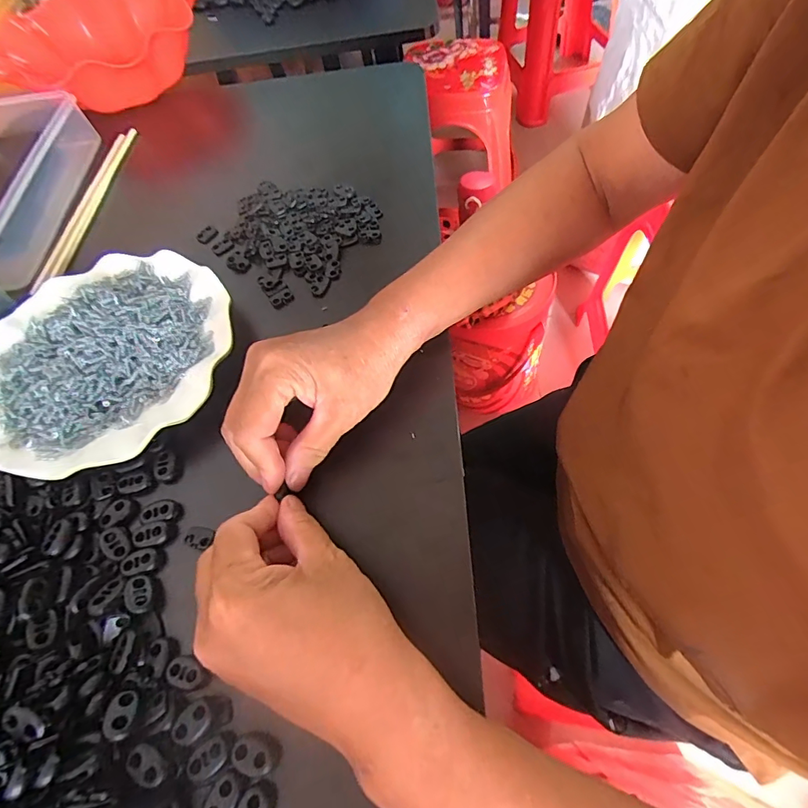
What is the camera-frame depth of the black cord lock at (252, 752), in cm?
22.2
